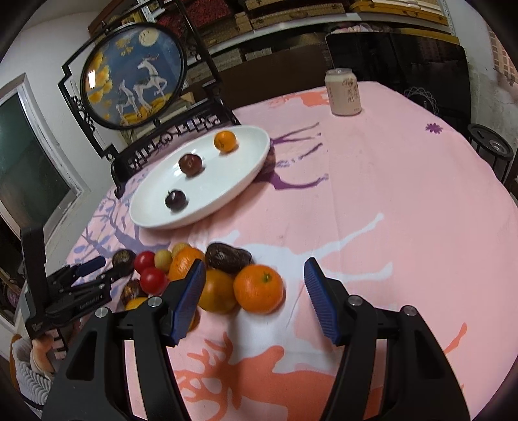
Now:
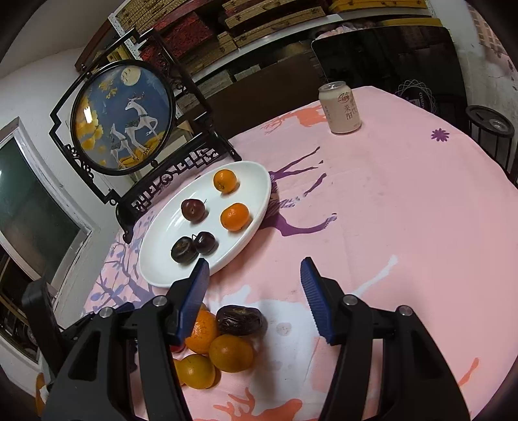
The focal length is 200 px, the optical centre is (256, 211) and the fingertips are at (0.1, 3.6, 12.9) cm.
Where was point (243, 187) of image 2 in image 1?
[241, 148]
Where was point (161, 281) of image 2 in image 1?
[150, 224]
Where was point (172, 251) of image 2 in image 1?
[165, 198]
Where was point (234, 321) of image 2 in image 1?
[227, 255]
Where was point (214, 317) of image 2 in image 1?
[203, 253]
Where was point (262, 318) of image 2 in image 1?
[252, 257]
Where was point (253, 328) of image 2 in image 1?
[245, 264]
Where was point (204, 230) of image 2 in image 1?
[198, 182]
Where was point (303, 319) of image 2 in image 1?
[289, 264]
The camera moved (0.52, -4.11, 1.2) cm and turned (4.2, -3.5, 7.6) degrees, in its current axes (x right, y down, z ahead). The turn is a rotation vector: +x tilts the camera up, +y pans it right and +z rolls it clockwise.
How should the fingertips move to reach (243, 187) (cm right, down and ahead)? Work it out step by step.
Match in image 1: (241, 148)
Lens distortion: too large to triangulate
Depth ≈ 33.8 cm
Right of the camera = (x − centre x) × depth / focal length = (243 − 256) × 33.8 / 200 = -2.2 cm
Down from the camera = (y − centre y) × depth / focal length = (187 − 211) × 33.8 / 200 = -4.1 cm
Offset = (right, down, depth) − fingertips = (-2.2, -4.1, 33.8) − (0.1, 3.6, 12.9) = (-2.3, -7.7, 20.9) cm
Would the fingertips close on that exact spot? no
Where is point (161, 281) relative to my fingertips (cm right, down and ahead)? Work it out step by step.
Match in image 1: (150, 224)
Lens distortion: too large to triangulate
Depth ≈ 23.9 cm
Right of the camera ≈ -13.0 cm
Down from the camera ≈ 9.6 cm
Offset = (right, down, depth) − fingertips = (-13.0, 9.6, 23.9) − (0.1, 3.6, 12.9) = (-13.1, 6.0, 11.0) cm
Would the fingertips close on that exact spot? no
